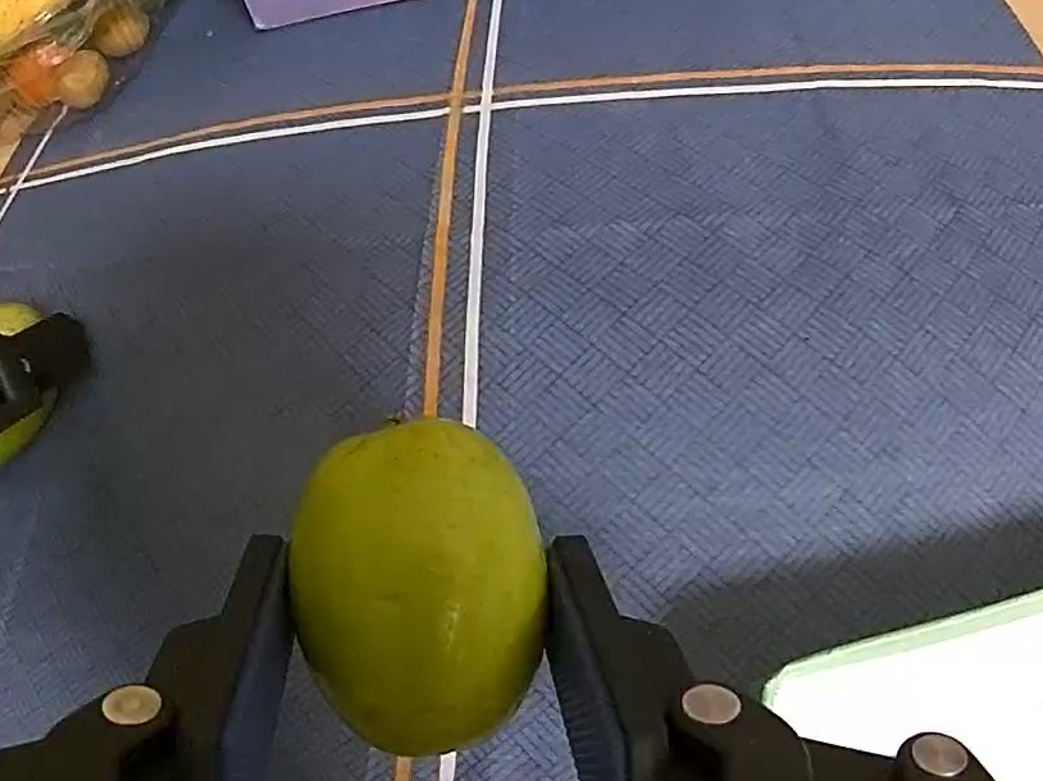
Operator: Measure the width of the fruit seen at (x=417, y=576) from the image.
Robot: about 3.5 cm
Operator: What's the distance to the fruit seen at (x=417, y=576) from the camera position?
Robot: about 9.7 cm
